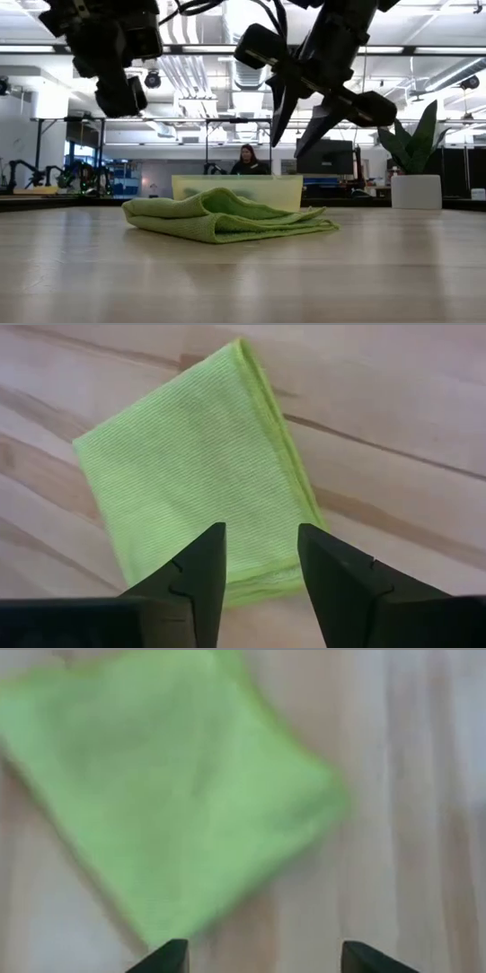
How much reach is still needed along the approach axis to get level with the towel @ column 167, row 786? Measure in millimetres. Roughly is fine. 161
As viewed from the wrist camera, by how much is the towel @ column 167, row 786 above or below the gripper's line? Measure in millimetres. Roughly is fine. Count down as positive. -14
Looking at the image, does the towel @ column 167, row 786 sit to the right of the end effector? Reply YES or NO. NO
